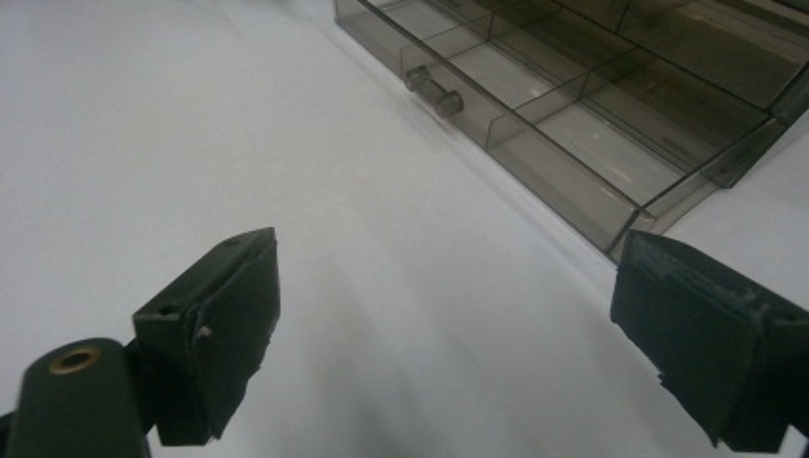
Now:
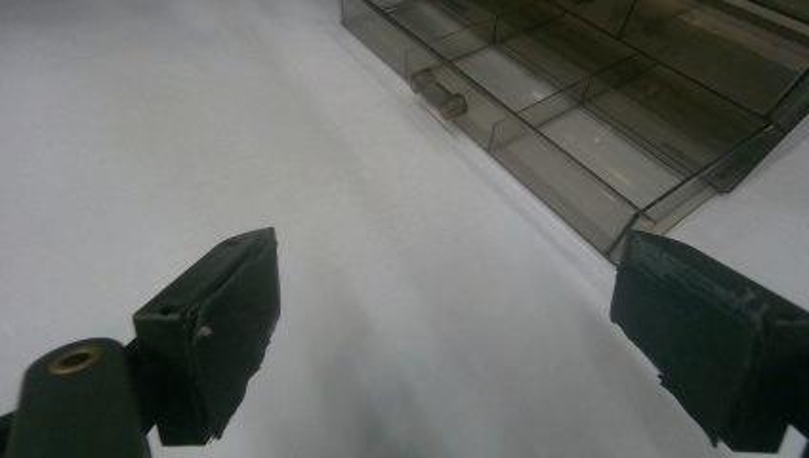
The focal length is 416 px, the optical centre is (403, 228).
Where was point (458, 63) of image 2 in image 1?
[454, 61]
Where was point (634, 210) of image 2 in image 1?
[634, 207]
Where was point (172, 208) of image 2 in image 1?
[165, 212]
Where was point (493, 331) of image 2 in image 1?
[492, 332]
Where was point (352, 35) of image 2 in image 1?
[346, 34]
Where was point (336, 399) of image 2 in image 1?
[333, 404]
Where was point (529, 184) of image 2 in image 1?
[527, 181]
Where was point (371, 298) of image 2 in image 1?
[367, 300]
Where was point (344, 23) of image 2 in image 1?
[338, 22]
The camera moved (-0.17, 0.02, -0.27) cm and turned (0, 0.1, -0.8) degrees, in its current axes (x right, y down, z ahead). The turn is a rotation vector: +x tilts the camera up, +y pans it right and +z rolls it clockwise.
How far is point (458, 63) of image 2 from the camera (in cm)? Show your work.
Match in image 1: (454, 61)
Lens distortion: small
With the camera's turn undone = (454, 61) rotated by (0, -0.1, 0.8) degrees = (456, 62)
Shift in x = 456 - 458 = -2 px, too small to triangulate
Depth ≈ 24.7 cm
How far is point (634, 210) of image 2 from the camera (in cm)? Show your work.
Match in image 1: (634, 207)
Lens distortion: small
With the camera's turn undone = (634, 207) rotated by (0, -0.1, 0.8) degrees = (633, 210)
Shift in x = 633 - 634 = -1 px, too small to triangulate
Depth ≈ 14.3 cm
